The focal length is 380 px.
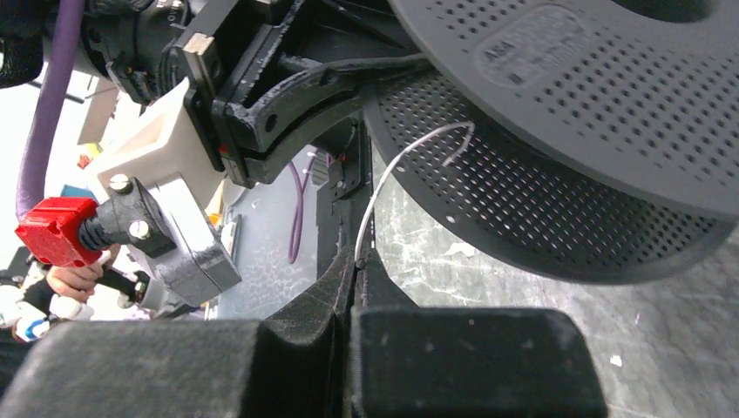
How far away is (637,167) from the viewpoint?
3.57 inches

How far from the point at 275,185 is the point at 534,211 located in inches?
26.02

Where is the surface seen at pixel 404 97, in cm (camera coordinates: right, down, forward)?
(1.3, -5.2, 17.7)

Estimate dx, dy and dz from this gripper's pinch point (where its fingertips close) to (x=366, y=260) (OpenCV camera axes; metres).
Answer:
(0.003, -0.002, -0.028)

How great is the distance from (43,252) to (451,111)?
0.163 meters

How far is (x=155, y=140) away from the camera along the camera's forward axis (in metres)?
0.137

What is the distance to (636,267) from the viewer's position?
149mm

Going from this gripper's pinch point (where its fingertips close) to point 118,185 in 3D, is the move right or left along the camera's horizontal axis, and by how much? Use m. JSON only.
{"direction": "left", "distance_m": 0.077}

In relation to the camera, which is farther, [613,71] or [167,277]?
[167,277]

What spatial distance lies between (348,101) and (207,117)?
64 mm

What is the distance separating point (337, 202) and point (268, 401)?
519 millimetres

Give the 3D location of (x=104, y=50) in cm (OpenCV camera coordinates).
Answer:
(-11.8, -6.8, 16.2)

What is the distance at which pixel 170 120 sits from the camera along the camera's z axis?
136mm

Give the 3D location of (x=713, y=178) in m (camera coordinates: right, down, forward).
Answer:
(0.083, -0.007, 0.092)

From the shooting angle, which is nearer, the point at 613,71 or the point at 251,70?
the point at 613,71

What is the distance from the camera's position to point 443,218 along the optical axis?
5.96 inches

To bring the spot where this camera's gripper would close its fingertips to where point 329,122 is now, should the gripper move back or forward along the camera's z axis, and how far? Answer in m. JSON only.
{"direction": "forward", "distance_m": 0.038}

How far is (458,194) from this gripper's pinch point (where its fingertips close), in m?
0.047

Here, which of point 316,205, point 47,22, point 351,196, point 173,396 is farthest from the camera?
point 316,205

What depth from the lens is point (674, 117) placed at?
0.100 m

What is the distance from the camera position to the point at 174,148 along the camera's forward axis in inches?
5.43

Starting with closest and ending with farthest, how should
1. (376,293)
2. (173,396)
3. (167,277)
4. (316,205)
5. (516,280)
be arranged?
(173,396) < (376,293) < (167,277) < (516,280) < (316,205)

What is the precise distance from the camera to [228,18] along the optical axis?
141 mm

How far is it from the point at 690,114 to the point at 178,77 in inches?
6.86

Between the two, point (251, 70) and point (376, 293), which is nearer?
point (376, 293)

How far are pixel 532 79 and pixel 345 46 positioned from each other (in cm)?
10.3

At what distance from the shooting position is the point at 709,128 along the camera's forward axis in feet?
0.326
